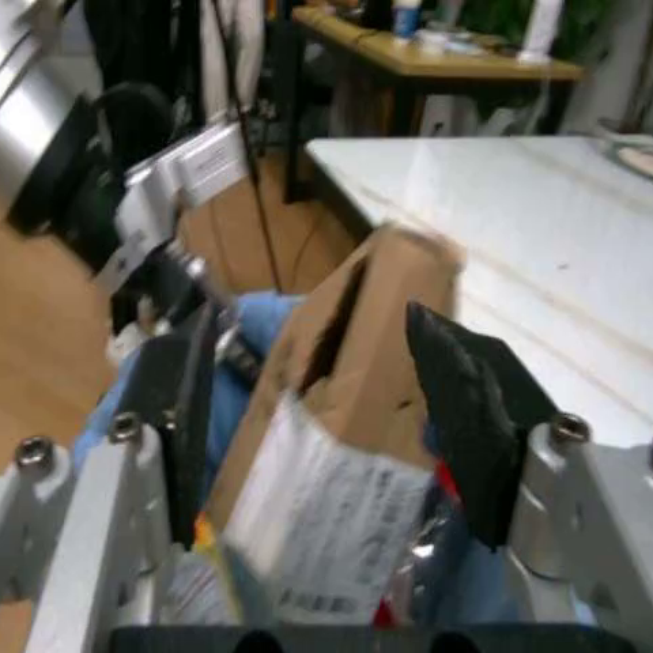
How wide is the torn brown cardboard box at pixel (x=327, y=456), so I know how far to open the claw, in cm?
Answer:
9.6 centimeters
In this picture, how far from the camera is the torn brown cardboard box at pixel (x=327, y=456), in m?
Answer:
0.202 meters
